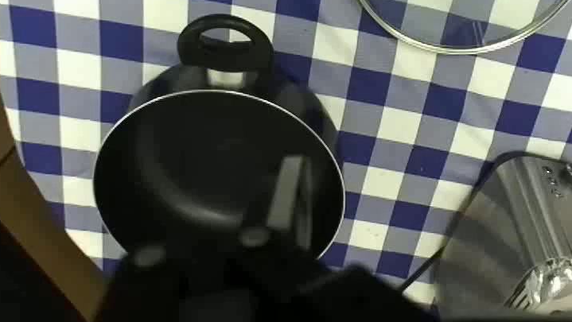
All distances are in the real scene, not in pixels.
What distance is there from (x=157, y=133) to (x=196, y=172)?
69 millimetres

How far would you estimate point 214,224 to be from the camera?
741 millimetres

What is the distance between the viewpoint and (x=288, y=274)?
0.107 m

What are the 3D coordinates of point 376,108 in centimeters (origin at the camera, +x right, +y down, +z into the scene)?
(10.2, -5.9, 64.8)

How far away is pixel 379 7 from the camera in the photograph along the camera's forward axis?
580 mm

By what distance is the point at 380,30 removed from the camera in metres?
0.595

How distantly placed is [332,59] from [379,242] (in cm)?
26.4

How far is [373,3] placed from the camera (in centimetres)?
57.9

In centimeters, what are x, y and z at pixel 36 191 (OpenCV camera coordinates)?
(-45.1, 5.2, 114.4)

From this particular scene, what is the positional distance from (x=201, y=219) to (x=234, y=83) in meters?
0.250

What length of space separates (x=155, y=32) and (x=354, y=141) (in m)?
0.248

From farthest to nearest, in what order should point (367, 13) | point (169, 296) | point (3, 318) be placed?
1. point (3, 318)
2. point (367, 13)
3. point (169, 296)

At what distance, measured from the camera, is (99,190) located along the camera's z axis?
2.050 ft

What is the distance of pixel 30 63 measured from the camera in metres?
0.657

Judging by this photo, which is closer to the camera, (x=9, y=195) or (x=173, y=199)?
(x=173, y=199)

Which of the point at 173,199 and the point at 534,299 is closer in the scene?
the point at 534,299

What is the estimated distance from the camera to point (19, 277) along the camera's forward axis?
1.063 m

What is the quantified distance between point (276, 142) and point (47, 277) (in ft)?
2.097

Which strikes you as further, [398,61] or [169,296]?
[398,61]

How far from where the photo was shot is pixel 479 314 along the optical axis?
0.631m

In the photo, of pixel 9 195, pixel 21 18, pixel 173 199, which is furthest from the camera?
pixel 9 195

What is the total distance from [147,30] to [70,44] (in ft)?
0.279

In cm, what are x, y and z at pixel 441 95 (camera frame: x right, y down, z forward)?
(17.3, -7.2, 63.1)
